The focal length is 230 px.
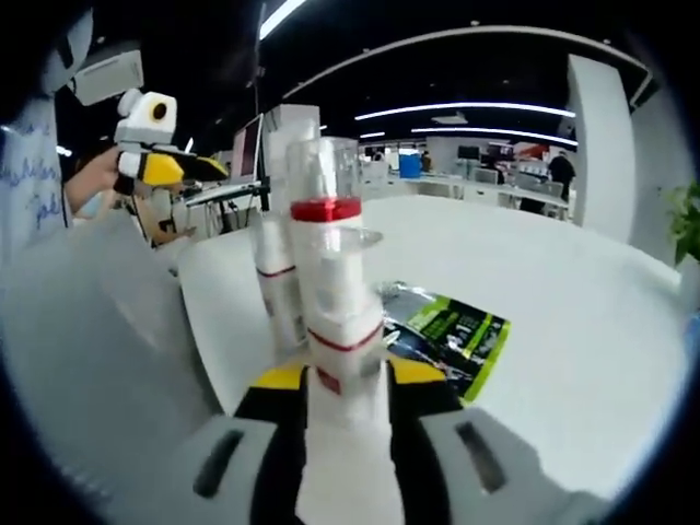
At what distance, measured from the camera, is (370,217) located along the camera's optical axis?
670 millimetres

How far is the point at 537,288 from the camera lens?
0.242 meters

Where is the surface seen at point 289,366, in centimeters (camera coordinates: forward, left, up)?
(9.9, 2.8, -5.1)

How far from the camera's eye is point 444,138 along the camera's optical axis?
469.9 cm

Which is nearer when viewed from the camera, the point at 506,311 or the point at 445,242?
the point at 506,311

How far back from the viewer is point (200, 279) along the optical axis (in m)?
0.333

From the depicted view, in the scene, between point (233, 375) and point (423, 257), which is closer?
point (233, 375)

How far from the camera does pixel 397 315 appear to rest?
0.740 feet

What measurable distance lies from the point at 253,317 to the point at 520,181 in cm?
399.5

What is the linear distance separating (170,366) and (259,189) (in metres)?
0.698

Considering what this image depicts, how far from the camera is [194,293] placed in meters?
0.288

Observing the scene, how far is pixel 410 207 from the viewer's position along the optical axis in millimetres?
815

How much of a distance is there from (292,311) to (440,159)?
5867 mm

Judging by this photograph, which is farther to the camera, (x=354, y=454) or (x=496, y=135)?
(x=496, y=135)

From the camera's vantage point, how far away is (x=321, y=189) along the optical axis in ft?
0.417

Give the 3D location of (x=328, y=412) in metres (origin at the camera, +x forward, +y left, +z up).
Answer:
(0.129, 0.013, -0.101)

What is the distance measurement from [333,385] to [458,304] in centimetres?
18.7
